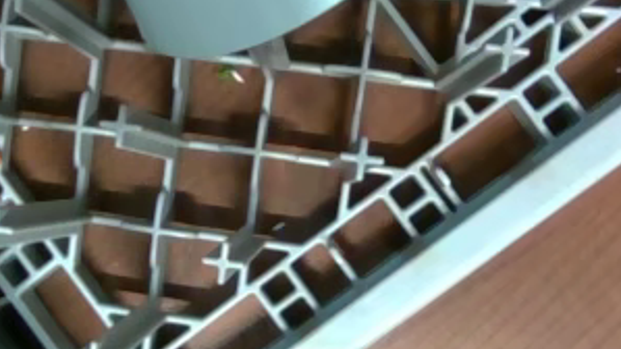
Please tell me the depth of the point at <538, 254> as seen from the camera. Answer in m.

0.297

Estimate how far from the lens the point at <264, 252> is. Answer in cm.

28.7

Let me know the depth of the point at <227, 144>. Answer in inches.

11.3

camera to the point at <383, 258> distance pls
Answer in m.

0.290

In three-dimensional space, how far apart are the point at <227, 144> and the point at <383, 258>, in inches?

3.3

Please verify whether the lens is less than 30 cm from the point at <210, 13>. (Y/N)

Y

